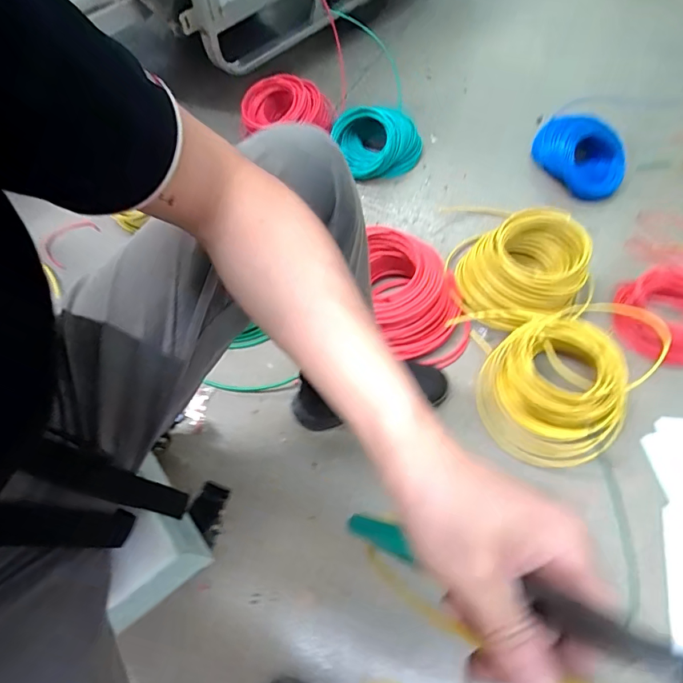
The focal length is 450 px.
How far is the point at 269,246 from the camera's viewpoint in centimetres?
28.3

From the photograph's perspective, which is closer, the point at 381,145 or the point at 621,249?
the point at 621,249

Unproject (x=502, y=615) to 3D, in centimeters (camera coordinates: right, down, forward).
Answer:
(7.0, 11.9, 18.5)

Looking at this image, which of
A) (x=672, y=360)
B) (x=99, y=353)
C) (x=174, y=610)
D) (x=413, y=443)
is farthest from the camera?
(x=672, y=360)

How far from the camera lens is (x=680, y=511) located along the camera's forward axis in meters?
0.687

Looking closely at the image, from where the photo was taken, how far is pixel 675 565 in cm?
65.7

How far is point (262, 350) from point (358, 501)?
1.148 feet

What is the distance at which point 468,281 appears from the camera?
86.8 centimetres

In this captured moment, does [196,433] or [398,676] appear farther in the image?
[196,433]

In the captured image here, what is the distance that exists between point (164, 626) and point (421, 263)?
722 millimetres

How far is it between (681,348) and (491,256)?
1.247 feet

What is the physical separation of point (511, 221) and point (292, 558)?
746 millimetres

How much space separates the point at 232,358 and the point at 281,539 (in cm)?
35.7

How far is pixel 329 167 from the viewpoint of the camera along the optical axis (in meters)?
0.416

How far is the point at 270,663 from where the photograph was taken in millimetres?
622

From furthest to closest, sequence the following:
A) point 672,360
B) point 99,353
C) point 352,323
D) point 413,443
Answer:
point 672,360 → point 99,353 → point 352,323 → point 413,443

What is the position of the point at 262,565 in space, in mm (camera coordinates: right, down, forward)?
(-120, 344, 683)

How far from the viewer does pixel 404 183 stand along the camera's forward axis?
1.090 metres

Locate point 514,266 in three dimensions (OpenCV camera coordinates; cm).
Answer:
(32.8, -14.1, 82.5)

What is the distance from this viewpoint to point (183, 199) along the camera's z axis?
0.986 feet

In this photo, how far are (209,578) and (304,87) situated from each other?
103.7 centimetres

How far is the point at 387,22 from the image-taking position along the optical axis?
5.349 ft

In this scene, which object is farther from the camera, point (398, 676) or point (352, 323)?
point (398, 676)
